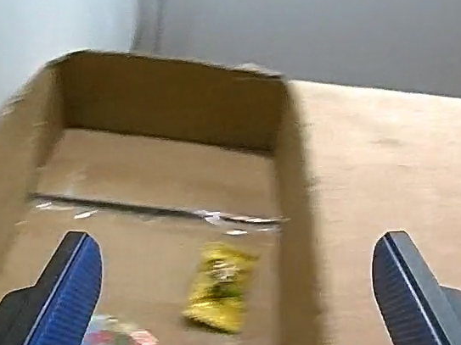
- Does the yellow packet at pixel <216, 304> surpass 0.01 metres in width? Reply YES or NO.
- YES.
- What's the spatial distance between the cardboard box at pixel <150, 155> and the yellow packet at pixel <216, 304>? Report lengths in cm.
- Looks like 13.2 centimetres.
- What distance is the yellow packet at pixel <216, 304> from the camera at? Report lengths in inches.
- About 10.0 inches.
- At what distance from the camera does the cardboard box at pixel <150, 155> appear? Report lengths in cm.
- I'd estimate 35.6 centimetres.
